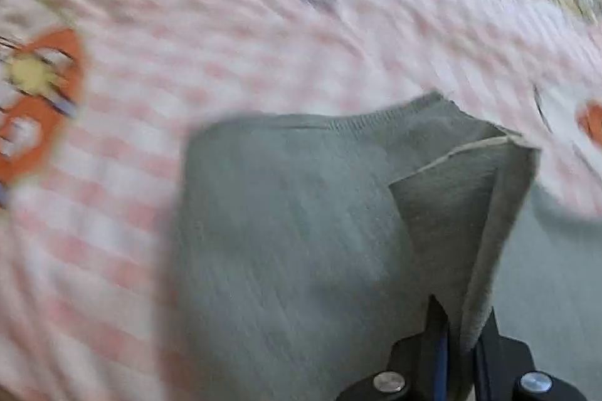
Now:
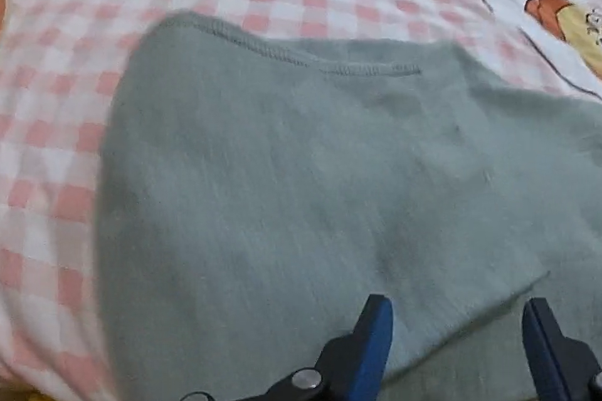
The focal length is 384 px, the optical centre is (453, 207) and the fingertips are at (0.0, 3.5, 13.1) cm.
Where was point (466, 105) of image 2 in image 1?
[535, 231]
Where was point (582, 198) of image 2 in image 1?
out of view
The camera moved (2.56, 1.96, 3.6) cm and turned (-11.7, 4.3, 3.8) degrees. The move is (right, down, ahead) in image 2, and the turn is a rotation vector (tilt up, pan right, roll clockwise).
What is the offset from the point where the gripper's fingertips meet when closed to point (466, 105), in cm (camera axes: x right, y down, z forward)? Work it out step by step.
Match in image 1: (535, 231)
Lens distortion: small
Without the rotation = (535, 231) rotated by (11.7, -4.3, -3.8) degrees = (505, 148)
Parallax in y = 148 - 105 = 43 px
Pixels from centre = 148 - 207 = -59 px
Depth = (focal length × move down - pixels from centre × move ahead) / parallax = (384 × 1.96 - (-59) × 3.6) / 43 = (752.64 - (-212.4)) / 43 = 965.04 / 43 = 22.4 cm
Right of the camera ≈ 0.8 cm
Down from the camera ≈ -6.1 cm
Offset = (right, down, depth) - fingertips = (0.8, -6.1, 22.4) - (0.0, 3.5, 13.1) = (0.8, -9.6, 9.3) cm
Would the fingertips close on that exact spot? no
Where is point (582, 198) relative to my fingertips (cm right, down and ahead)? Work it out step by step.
Match in image 1: out of view, so can't triangulate
Depth ≈ 22.6 cm
Right of the camera ≈ 7.9 cm
Down from the camera ≈ -0.5 cm
Offset = (right, down, depth) - fingertips = (7.9, -0.5, 22.6) - (0.0, 3.5, 13.1) = (7.9, -4.0, 9.5) cm
Would the fingertips close on that exact spot? no
